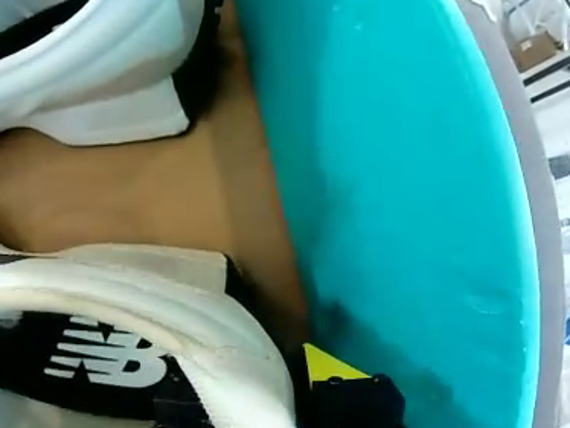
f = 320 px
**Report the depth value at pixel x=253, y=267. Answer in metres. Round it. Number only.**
0.17

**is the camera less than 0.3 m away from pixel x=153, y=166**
Yes

